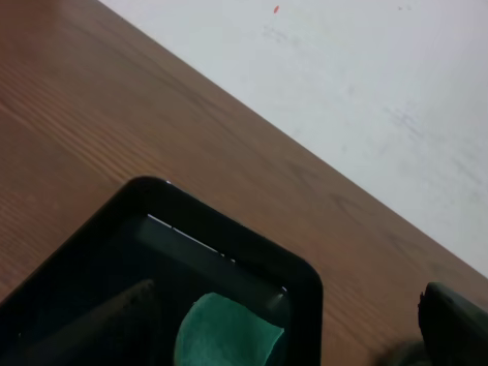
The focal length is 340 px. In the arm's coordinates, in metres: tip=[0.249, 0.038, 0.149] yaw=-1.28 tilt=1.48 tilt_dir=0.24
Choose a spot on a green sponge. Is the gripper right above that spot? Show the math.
Green sponge: at (227, 338)
Spot straight below the gripper: below the image
Error right in the image ≈ 0.037 m
Error up in the image ≈ 0.070 m
Image right, in the arm's axes = (cos(yaw), sin(yaw)) = (cos(-1.28), sin(-1.28)) = (0.287, -0.958)
Image up, in the arm's axes = (-sin(yaw), cos(yaw)) = (0.958, 0.287)
Move = error right * image right + error up * image up = 0.037 * (0.287, -0.958) + 0.070 * (0.958, 0.287) = (0.078, -0.015) m
Target = tip + move = (0.249, 0.038) + (0.078, -0.015) = (0.327, 0.023) m
Distance to move = sqrt(0.078^2 + (-0.015)^2) = 0.079 m
Lined up (within 0.02 m)? 0.079 >= 0.02, so no
